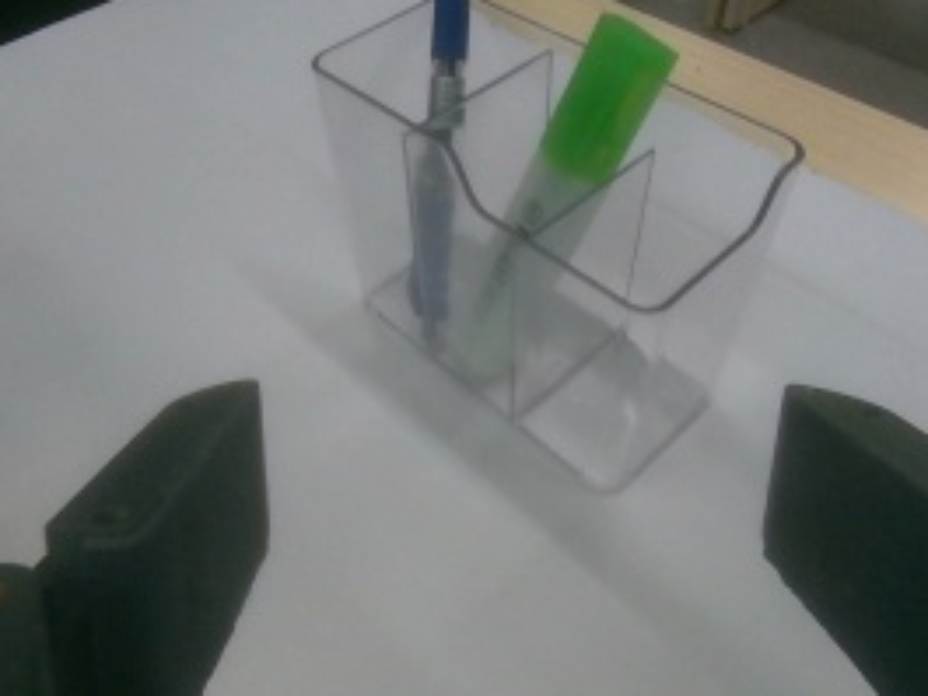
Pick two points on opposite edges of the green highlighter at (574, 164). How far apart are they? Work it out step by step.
Physical size ≈ 11.6 cm
Endpoints: (469, 375), (643, 28)
Size in the image = √((643 − 469)² + (375 − 28)²) = 388 px
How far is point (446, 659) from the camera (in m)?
0.214
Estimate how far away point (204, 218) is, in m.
0.336
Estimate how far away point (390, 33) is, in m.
0.236
